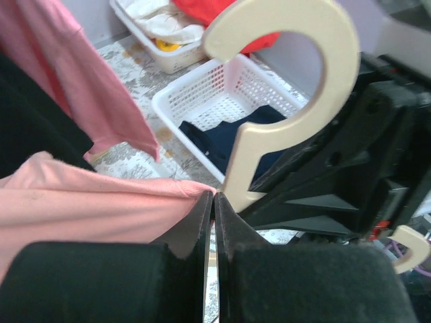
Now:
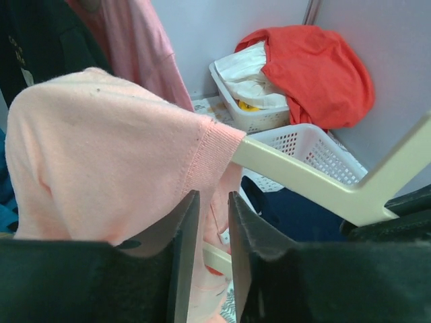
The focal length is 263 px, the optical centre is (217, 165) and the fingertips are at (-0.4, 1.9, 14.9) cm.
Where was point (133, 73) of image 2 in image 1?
[33, 51]
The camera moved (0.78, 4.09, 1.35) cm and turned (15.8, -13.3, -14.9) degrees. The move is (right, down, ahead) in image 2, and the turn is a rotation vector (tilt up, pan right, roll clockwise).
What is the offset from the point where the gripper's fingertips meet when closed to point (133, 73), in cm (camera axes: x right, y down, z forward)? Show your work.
Same point in image 1: (33, 51)
Lens distortion: small
Corrected for the turn = (33, 51) rotated by (-15.8, 13.3, 14.9) degrees = (142, 109)
Parallax in y = 109 - 73 = 36 px
Pixels from centre = 109 - 165 = -56 px
Depth = (focal length × move down - pixels from centre × move ahead) / parallax = (263 × 4.09 - (-56) × 1.35) / 36 = (1075.67 - (-75.6)) / 36 = 1151.27 / 36 = 32.0 cm
Right of the camera ≈ -10.3 cm
Down from the camera ≈ -11.3 cm
Offset = (right, down, depth) - fingertips = (-10.3, -11.3, 32.0) - (-0.4, 1.9, 14.9) = (-9.9, -13.2, 17.1) cm
Between the fingers? no
